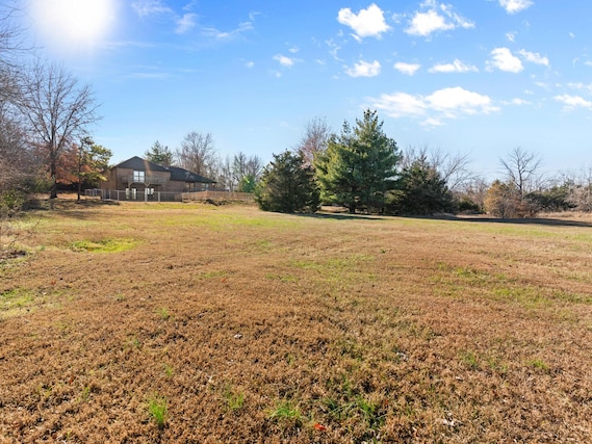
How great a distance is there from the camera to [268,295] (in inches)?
181

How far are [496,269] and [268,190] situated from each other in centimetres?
1852

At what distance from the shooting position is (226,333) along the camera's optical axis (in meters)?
3.40

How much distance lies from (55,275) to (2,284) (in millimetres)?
666

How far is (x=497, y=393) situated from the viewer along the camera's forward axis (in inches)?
103

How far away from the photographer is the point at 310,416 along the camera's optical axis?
228 centimetres

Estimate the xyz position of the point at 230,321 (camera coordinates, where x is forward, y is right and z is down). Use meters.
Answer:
(3.64, -0.78, 1.18)

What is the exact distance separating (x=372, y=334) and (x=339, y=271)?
8.63 feet

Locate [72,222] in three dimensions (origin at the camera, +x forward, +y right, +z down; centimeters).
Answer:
(1176, -864, 0)

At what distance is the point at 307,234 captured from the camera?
10.7 meters

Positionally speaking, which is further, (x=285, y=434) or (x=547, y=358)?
(x=547, y=358)

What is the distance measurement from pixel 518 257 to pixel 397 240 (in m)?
3.09

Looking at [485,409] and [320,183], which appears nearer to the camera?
[485,409]

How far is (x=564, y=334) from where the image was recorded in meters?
3.79

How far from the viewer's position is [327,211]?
94.7 ft

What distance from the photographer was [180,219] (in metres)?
13.9

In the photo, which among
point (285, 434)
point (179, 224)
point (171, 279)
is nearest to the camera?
point (285, 434)

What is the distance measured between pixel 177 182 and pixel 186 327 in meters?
43.2

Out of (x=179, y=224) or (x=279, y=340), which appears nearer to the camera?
(x=279, y=340)

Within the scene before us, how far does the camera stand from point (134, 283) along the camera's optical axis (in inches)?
191

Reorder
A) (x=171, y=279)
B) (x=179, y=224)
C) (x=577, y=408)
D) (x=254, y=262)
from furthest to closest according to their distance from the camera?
(x=179, y=224) → (x=254, y=262) → (x=171, y=279) → (x=577, y=408)

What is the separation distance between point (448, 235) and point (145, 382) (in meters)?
11.2

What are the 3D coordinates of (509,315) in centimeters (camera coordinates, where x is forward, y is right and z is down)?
(430, 289, 127)
